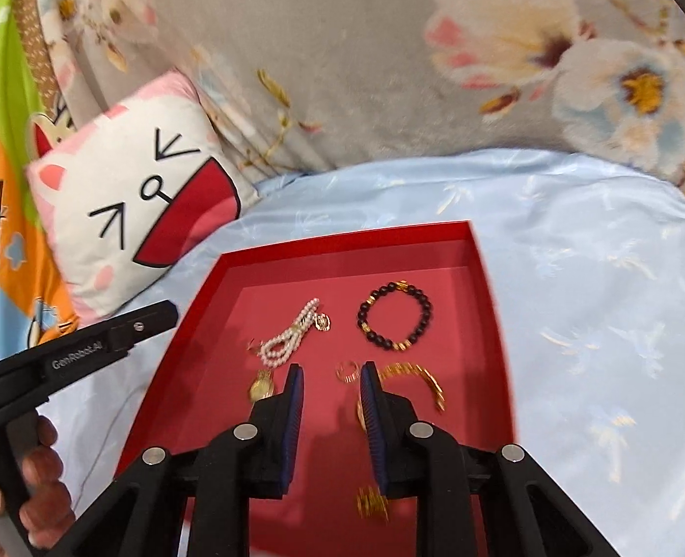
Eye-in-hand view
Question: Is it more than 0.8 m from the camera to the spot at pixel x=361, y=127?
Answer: Nope

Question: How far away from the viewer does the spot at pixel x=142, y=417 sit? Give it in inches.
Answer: 6.8 in

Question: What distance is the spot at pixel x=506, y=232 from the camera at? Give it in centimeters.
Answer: 26.5 cm

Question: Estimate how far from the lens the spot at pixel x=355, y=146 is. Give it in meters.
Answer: 0.406 m

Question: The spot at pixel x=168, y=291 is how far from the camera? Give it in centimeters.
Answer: 37.1 cm

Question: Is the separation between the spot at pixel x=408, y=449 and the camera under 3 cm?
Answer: Nope

